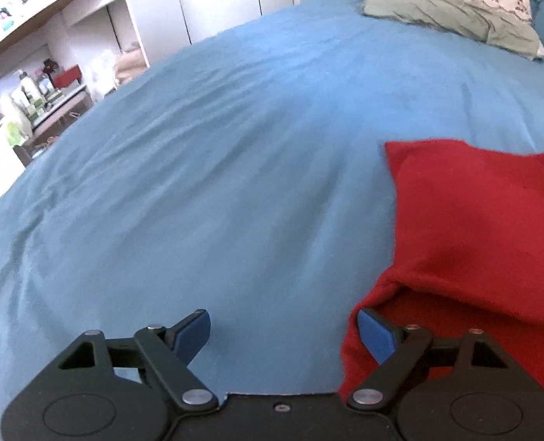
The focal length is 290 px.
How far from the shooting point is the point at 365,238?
181mm

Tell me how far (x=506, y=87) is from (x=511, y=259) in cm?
43.9

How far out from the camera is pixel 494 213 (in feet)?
0.55

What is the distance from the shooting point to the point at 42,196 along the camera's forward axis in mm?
271

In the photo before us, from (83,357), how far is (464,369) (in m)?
0.12

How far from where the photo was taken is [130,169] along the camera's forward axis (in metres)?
0.27

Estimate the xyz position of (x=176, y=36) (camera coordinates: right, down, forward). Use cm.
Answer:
(-29.3, -56.8, 71.7)

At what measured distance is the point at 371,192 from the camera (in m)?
0.21

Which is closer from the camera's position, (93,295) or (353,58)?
(93,295)

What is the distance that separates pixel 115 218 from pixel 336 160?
7.70 inches

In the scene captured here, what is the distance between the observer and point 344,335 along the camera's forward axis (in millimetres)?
141

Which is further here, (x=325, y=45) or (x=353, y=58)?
(x=325, y=45)

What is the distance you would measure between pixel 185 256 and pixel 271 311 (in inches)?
2.85

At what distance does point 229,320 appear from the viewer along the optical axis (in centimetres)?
15.5

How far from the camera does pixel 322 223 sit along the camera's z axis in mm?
193

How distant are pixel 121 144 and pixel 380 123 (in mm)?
293

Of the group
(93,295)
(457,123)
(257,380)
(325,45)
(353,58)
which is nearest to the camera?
(257,380)

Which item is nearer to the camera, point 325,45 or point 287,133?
point 287,133

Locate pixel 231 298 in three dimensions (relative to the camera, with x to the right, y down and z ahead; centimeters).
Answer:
(-2.4, 4.6, 16.4)

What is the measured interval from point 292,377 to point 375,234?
106mm

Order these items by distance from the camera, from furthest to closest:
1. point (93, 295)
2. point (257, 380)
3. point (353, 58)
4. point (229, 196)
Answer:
point (353, 58) > point (229, 196) > point (93, 295) > point (257, 380)

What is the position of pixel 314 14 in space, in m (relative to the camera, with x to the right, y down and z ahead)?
(0.121, -0.646, 0.723)

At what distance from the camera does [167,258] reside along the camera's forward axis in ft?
0.62
